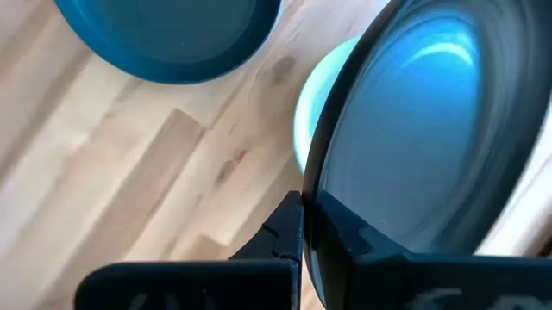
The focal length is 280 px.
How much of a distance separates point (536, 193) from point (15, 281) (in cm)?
66.3

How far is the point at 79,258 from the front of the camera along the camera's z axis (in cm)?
29.7

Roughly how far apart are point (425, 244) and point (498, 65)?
0.12 meters

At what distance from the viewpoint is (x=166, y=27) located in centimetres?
26.8

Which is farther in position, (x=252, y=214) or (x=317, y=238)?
(x=252, y=214)

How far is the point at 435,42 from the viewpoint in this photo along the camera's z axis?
5.51 inches

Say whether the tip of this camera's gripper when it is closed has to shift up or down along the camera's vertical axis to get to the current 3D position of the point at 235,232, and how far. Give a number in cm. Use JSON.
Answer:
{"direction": "down", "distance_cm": 7.1}

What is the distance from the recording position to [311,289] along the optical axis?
36.1 centimetres

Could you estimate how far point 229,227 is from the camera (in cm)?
32.4

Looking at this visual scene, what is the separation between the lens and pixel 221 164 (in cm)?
31.0

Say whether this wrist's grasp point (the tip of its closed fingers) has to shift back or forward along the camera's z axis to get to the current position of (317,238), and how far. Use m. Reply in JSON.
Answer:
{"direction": "back", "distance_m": 0.021}

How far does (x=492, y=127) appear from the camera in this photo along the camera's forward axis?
181mm

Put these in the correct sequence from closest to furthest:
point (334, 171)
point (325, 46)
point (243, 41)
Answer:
point (334, 171) < point (243, 41) < point (325, 46)

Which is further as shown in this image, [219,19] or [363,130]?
[219,19]

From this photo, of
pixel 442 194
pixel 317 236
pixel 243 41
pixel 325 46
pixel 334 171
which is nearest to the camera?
pixel 317 236

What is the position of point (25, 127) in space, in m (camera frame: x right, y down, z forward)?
(-0.246, -0.026, 0.266)

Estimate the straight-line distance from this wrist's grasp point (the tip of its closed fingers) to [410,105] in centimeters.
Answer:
8.1

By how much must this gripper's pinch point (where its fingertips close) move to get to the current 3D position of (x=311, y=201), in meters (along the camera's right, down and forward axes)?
(0.000, -0.003, -0.015)

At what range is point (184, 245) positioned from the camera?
31.7 centimetres

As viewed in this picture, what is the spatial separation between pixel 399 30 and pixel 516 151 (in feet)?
0.46

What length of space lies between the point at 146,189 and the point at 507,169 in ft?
1.05

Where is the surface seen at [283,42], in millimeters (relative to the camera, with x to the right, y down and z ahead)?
(3, -121, 300)

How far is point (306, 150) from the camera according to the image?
0.30 meters

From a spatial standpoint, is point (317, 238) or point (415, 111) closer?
point (317, 238)

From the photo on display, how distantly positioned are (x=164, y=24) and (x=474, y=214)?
308 mm

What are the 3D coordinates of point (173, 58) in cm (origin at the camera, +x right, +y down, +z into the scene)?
(-10.5, -9.4, 27.3)

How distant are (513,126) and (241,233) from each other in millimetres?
272
